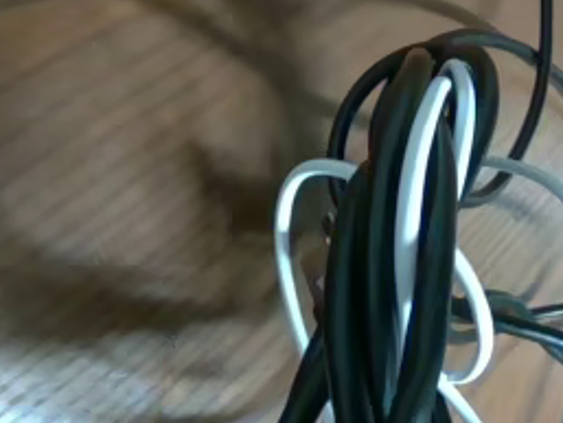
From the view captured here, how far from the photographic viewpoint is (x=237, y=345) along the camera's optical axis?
7.32 inches

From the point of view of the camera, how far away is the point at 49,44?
154mm

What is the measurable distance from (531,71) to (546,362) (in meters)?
0.120

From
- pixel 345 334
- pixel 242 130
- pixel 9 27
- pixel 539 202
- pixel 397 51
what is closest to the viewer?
pixel 345 334

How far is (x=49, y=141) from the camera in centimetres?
15.5

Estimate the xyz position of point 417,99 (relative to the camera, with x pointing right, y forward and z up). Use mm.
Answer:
(20, 103, 16)

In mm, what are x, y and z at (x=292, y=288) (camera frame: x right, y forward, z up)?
(3, 190, -20)

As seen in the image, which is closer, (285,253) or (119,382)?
(119,382)

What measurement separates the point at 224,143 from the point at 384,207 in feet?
0.303

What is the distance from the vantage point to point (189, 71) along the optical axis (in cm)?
17.4

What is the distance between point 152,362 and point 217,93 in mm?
67

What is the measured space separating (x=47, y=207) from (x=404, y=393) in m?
0.096

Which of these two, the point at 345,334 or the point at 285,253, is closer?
the point at 345,334

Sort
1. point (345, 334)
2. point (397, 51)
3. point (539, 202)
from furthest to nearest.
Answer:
1. point (539, 202)
2. point (397, 51)
3. point (345, 334)

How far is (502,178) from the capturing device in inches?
10.05

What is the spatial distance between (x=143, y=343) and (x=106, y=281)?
0.017m

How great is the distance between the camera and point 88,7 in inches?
6.25

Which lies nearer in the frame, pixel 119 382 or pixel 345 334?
pixel 345 334

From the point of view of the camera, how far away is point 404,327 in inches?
3.54

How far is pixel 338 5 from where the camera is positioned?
0.204m

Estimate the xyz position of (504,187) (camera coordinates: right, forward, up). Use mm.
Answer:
(85, 262, 9)

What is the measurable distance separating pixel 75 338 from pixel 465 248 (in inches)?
5.55

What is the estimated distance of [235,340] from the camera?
0.185 meters
